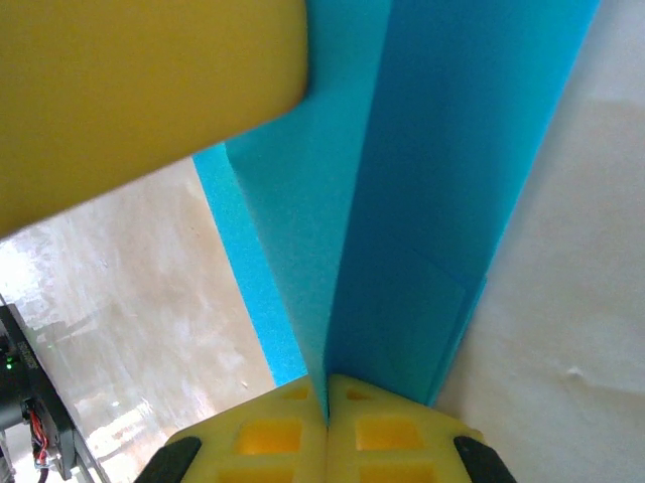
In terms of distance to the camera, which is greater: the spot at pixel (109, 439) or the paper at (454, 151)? spot at pixel (109, 439)
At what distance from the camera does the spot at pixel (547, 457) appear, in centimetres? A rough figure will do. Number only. 6
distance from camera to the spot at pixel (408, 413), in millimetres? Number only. 72
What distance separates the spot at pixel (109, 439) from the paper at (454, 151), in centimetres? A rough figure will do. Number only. 27
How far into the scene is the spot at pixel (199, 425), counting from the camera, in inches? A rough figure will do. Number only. 3
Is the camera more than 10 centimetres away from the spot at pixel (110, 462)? Yep
